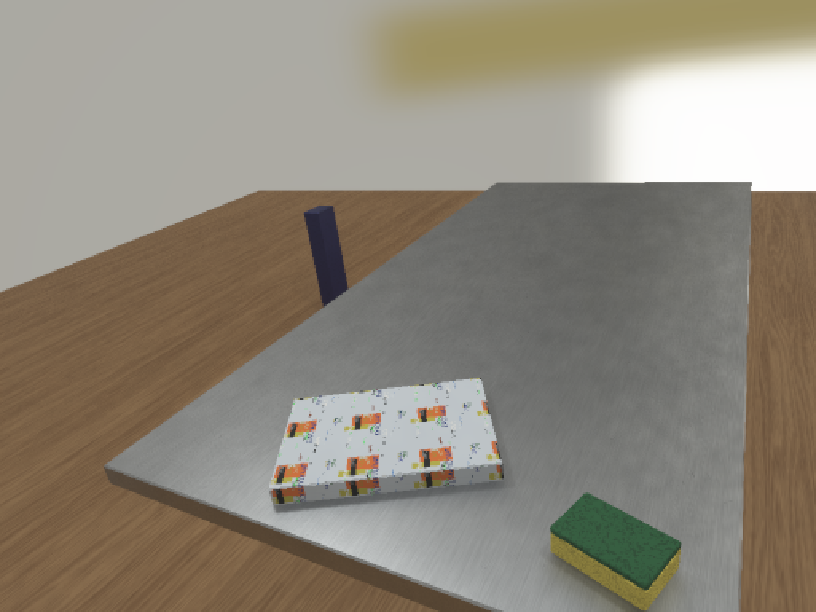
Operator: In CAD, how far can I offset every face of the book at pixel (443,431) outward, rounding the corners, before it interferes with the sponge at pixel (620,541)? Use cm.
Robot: 8.8
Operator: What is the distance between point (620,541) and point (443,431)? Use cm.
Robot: 22.4
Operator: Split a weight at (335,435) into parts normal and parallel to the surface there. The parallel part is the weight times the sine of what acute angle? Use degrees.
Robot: 0
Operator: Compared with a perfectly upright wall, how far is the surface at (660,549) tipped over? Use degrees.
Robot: 90
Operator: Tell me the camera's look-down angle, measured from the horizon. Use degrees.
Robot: 24
